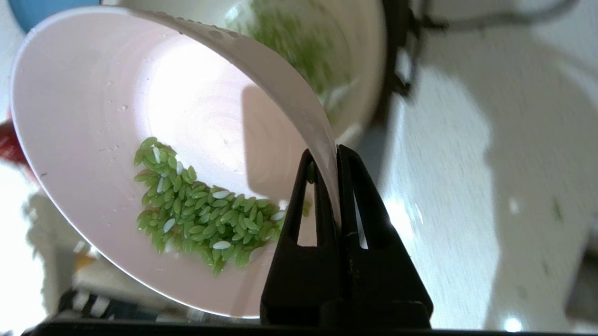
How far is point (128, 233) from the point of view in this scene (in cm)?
19.1

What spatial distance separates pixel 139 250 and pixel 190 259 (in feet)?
0.102

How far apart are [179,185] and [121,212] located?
3.9cm

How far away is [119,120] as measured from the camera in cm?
17.9

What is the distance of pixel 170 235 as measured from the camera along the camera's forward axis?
19.7cm

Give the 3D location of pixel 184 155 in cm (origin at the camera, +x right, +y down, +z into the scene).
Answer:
(-7.3, -0.8, 19.7)

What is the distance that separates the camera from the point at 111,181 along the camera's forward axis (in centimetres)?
18.9

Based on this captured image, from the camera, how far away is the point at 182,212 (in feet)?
0.634

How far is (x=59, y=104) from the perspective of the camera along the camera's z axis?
154mm

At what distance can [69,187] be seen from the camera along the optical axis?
0.171m

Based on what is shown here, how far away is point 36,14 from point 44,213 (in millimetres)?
333

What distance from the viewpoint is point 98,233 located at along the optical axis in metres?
0.180

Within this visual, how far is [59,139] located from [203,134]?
74 mm

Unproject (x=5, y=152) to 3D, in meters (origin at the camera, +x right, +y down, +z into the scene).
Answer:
(-0.435, -0.023, 0.453)

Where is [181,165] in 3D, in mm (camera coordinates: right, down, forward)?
(-76, -1, 198)

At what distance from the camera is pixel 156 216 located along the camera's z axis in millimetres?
197

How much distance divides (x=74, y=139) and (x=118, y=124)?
0.076 feet

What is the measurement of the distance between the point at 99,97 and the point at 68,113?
17mm
